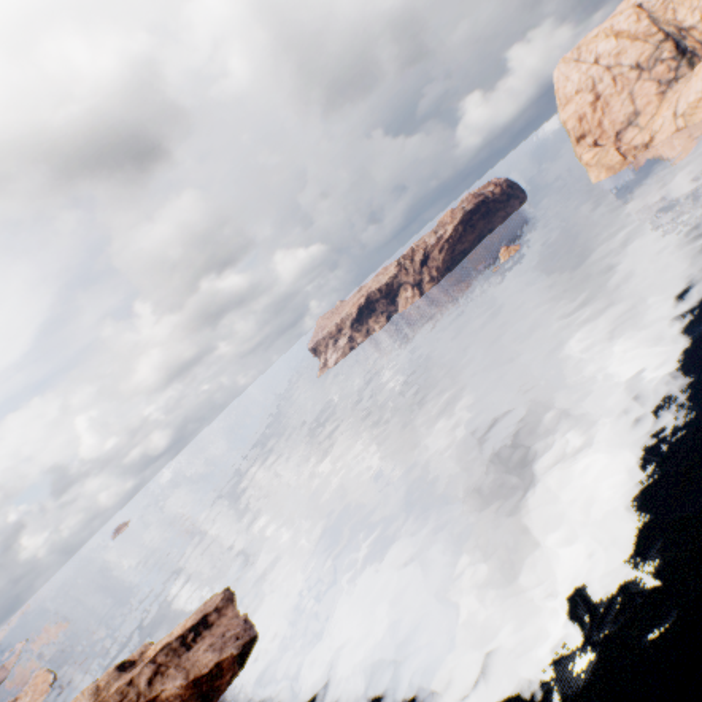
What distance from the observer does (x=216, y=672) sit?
5929 cm

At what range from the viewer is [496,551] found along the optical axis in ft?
146

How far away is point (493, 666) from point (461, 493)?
22.7 m

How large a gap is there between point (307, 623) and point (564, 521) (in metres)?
33.1

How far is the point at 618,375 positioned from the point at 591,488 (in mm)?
16014

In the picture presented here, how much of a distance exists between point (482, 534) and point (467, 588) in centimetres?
613

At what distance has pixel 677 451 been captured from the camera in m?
39.1

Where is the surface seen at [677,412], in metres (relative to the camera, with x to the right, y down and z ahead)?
(27.61, 5.34, 42.74)

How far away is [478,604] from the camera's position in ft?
134

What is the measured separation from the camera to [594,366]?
58.3 m

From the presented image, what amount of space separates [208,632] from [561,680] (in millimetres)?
55934

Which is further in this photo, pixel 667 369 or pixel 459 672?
pixel 667 369

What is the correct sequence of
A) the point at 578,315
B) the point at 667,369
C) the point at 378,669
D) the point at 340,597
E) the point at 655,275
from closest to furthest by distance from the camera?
the point at 378,669 < the point at 667,369 < the point at 340,597 < the point at 655,275 < the point at 578,315

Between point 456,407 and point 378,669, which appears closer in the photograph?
point 378,669

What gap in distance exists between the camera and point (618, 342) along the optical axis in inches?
2318

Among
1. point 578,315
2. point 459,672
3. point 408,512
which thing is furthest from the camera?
point 578,315

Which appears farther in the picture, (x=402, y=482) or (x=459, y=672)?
(x=402, y=482)

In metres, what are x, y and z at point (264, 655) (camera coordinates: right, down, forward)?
(-10.41, 36.70, 58.72)

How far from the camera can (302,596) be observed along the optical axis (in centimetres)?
6382

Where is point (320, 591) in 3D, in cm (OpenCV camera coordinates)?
(-388, 3024, 6156)

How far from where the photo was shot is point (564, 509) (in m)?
42.8

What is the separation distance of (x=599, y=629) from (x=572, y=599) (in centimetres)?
326

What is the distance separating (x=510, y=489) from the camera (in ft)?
166
